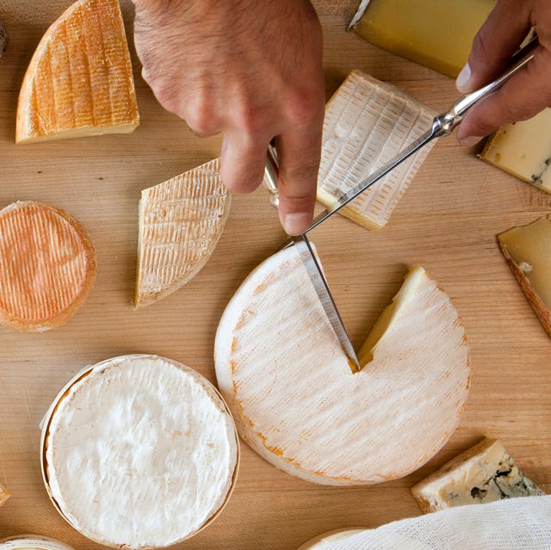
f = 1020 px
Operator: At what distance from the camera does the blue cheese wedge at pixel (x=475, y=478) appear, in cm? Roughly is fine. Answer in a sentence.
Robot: The blue cheese wedge at pixel (x=475, y=478) lies at roughly 58 centimetres from the camera.
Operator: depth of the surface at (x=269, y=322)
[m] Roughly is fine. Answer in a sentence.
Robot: Measured from the camera, the surface at (x=269, y=322) is 0.56 metres away.
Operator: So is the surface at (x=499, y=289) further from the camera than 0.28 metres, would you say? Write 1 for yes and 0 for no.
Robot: 1
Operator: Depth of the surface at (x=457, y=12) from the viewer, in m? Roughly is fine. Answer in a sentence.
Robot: Measured from the camera, the surface at (x=457, y=12) is 0.57 metres away.
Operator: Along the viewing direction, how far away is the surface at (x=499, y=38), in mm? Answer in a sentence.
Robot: The distance between the lens and the surface at (x=499, y=38) is 503 millimetres.
